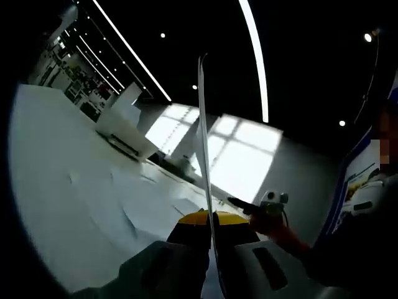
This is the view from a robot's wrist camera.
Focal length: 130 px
- depth reading for the surface at [224, 186]: 2.53 meters
- depth reading for the white printer at pixel [124, 128]: 0.61 meters
- depth reading for the surface at [315, 160]: 2.09 meters
- depth reading for the surface at [253, 181]: 2.39 meters
